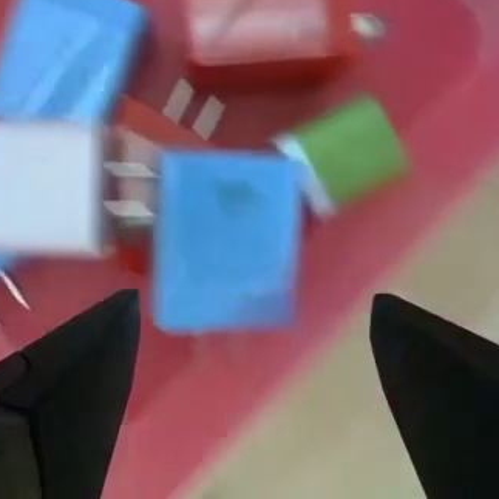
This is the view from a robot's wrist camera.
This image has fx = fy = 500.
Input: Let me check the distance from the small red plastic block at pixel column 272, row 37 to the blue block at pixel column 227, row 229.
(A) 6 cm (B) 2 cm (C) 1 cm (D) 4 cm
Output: A
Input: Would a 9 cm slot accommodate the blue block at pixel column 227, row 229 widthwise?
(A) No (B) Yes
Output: B
